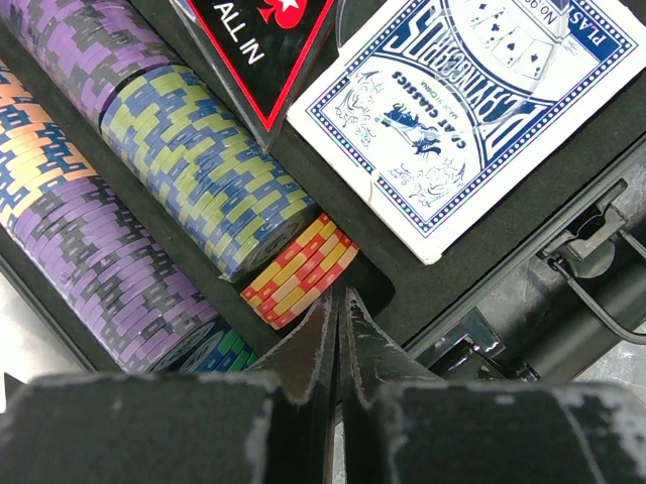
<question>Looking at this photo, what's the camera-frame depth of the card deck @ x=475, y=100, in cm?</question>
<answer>I'd estimate 12.4 centimeters.</answer>
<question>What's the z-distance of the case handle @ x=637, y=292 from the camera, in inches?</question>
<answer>5.9 inches or so.</answer>
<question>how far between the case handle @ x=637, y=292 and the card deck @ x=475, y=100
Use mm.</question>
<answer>About 95 millimeters.</answer>
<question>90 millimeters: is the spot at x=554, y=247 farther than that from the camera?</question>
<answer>Yes.</answer>
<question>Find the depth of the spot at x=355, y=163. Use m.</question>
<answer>The camera is 0.134 meters from the spot at x=355, y=163.</answer>
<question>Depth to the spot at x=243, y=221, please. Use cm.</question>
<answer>13.2 centimeters from the camera.</answer>
